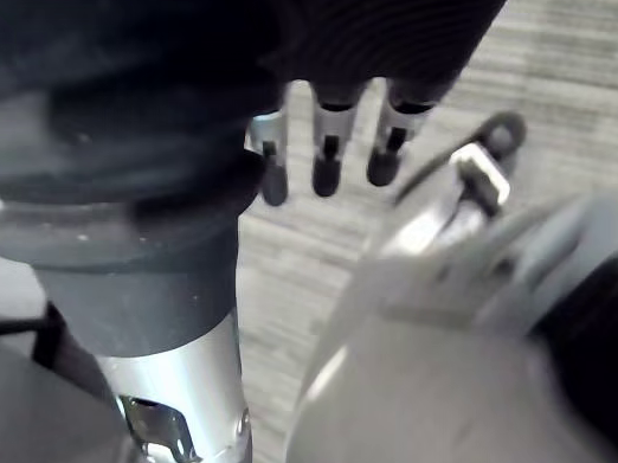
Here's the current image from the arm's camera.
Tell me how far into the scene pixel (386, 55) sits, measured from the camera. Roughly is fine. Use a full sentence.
From the viewpoint of this photo, pixel (386, 55) is 8 centimeters away.
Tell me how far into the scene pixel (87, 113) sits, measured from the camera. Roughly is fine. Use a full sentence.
From the viewpoint of this photo, pixel (87, 113) is 4 centimeters away.
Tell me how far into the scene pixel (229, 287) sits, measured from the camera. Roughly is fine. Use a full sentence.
From the viewpoint of this photo, pixel (229, 287) is 7 centimeters away.
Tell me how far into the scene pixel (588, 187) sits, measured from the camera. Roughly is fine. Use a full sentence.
From the viewpoint of this photo, pixel (588, 187) is 48 centimeters away.
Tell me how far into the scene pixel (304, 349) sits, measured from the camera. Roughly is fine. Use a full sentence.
From the viewpoint of this photo, pixel (304, 349) is 64 centimeters away.
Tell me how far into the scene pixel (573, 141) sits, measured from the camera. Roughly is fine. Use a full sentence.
From the viewpoint of this photo, pixel (573, 141) is 49 centimeters away.
